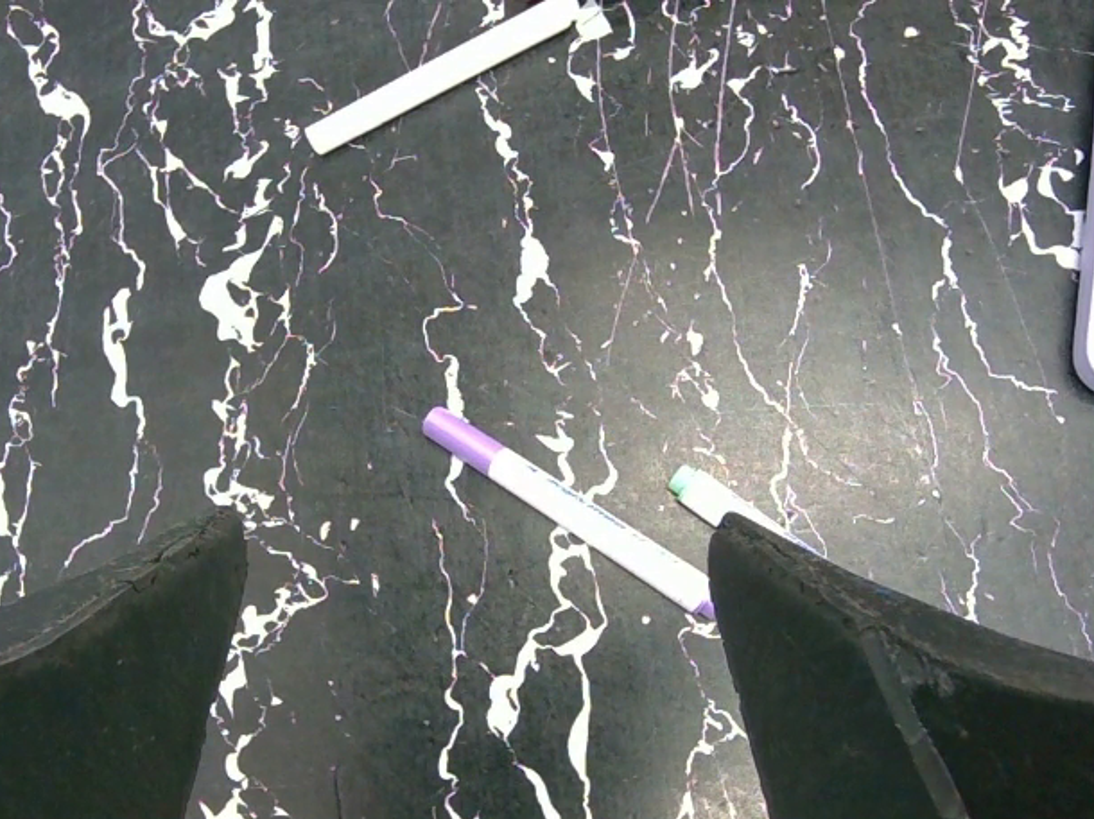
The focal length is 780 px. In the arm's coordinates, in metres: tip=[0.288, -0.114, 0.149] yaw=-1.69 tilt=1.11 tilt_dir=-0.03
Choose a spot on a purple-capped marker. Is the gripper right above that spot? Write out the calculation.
Purple-capped marker: at (614, 538)
Going straight down, the gripper lands at: (541, 571)
Error right in the picture ≈ 0.026 m
Error up in the picture ≈ 0.010 m
Picture right, in the arm's axes = (cos(yaw), sin(yaw)) = (cos(-1.69), sin(-1.69)) = (-0.119, -0.993)
Picture up, in the arm's axes = (-sin(yaw), cos(yaw)) = (0.993, -0.119)
Move = error right × picture right + error up × picture up = 0.026 × (-0.119, -0.993) + 0.010 × (0.993, -0.119) = (0.007, -0.027) m
Goal = tip + move = (0.288, -0.114) + (0.007, -0.027) = (0.295, -0.141) m
Length of the move = √(0.007² + (-0.027)²) = 0.028 m
Lined up (within 0.02 m)? 0.028 ≥ 0.02, so no
